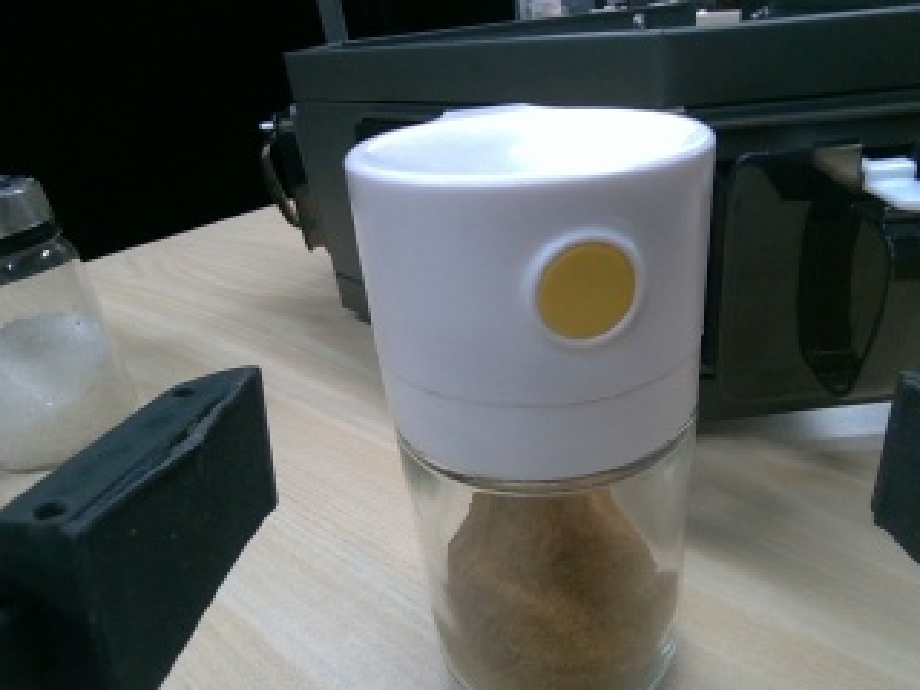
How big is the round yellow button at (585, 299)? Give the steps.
True size ≈ 1.3 cm
Edges: (585, 242), (585, 337)
Size in pixels = 337 − 242 = 95 px
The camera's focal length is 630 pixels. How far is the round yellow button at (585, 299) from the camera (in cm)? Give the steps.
Distance from the camera = focal length × true size / size in pixels = 630 × 1.3 / 95 = 8.6 cm
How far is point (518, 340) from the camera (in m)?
0.088
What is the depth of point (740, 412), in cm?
21.5
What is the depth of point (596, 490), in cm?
10.2
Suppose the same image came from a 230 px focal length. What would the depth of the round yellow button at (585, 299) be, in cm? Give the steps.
Distance from the camera = focal length × true size / size in pixels = 230 × 1.3 / 95 = 3.1 cm
